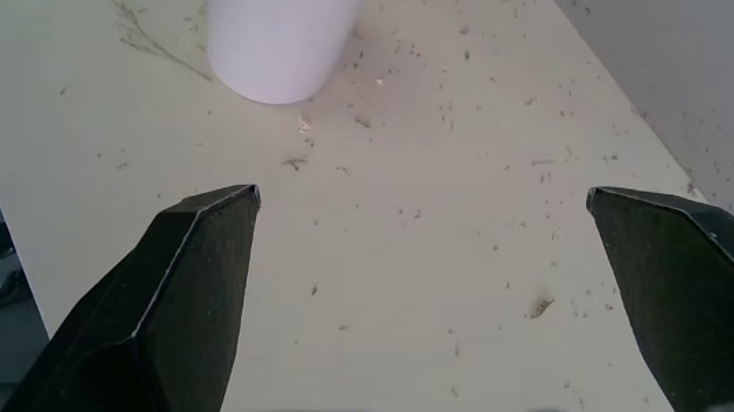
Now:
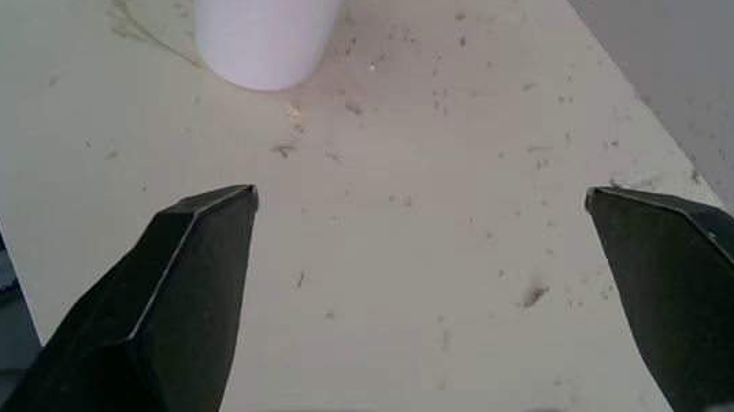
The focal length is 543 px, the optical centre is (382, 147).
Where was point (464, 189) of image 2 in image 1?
[471, 202]
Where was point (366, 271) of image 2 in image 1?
[376, 284]
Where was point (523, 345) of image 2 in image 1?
[530, 357]
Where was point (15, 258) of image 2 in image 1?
[29, 272]
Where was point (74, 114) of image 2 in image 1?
[86, 126]
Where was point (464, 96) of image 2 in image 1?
[469, 110]
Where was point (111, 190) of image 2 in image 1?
[124, 204]
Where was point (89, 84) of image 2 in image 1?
[101, 96]
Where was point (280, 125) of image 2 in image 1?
[289, 138]
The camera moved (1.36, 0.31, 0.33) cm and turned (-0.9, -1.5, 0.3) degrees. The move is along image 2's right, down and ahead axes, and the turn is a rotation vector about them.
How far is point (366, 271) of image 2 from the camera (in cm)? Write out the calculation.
Same point in image 1: (376, 284)
Lens distortion: small
Without the rotation = (376, 284) rotated by (0.9, 1.5, -0.3) degrees = (391, 275)
Shift in x = 391 - 366 = 25 px
Pixels from centre = 391 - 382 = 9 px
Depth = (focal length × move right - pixels from centre × move ahead) / shift = (543 × 1.36 - 9 × 0.33) / 25 = (738.48 - 2.97) / 25 = 735.51 / 25 = 29.4 cm
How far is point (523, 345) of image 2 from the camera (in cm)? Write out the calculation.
Same point in image 1: (530, 357)
Lens distortion: small
Without the rotation = (530, 357) rotated by (0.9, 1.5, -0.3) degrees = (546, 348)
Shift in x = 546 - 523 = 23 px
Pixels from centre = 546 - 382 = 164 px
Depth = (focal length × move right - pixels from centre × move ahead) / shift = (543 × 1.36 - 164 × 0.33) / 23 = (738.48 - 54.12) / 23 = 684.36 / 23 = 29.8 cm
